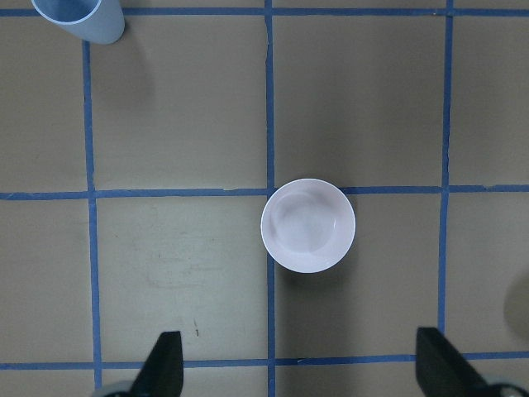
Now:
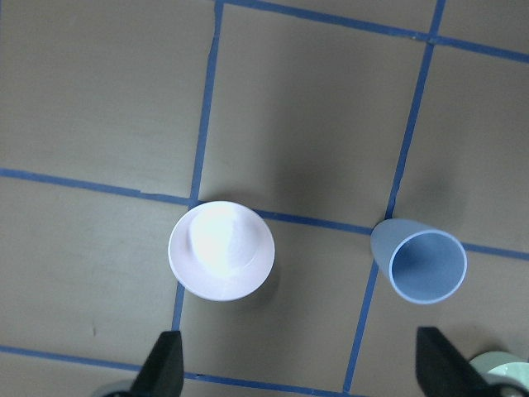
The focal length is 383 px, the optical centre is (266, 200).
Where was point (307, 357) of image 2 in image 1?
[399, 321]
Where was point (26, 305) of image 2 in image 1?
[131, 316]
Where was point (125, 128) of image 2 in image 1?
[202, 136]
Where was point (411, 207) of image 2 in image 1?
[464, 161]
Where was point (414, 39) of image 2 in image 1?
[435, 15]
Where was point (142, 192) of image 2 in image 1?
[225, 189]
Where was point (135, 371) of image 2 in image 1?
[241, 364]
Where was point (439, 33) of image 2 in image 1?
[454, 6]
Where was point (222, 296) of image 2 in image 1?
[313, 269]
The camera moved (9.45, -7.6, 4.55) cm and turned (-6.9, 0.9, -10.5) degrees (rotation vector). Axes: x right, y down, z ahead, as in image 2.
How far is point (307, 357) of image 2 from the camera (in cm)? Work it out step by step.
In image 1: (399, 321)
Lens distortion: small
Corrected for the turn = (399, 321) rotated by (6.9, -0.9, 10.5) degrees = (369, 292)
Disparity in y = 292 - 357 = -65 px
Pixels from centre = 292 - 200 = 92 px
Depth = (focal length * move down - pixels from centre * move ahead) / disparity = (383 * (-7.6) - 92 * 4.55) / (-65) = (-2910.8 - 418.6) / (-65) = -3329.4 / (-65) = 51.2 cm
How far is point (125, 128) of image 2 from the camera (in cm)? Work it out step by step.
In image 1: (202, 136)
Lens distortion: small
Corrected for the turn = (202, 136) rotated by (6.9, -0.9, 10.5) degrees = (211, 76)
Disparity in x = 211 - 125 = 86 px
Pixels from centre = 211 - 266 = -55 px
Depth = (focal length * move right - pixels from centre * move ahead) / disparity = (383 * 9.45 - (-55) * 4.55) / 86 = (3619.35 - (-250.25)) / 86 = 3869.6 / 86 = 45.0 cm
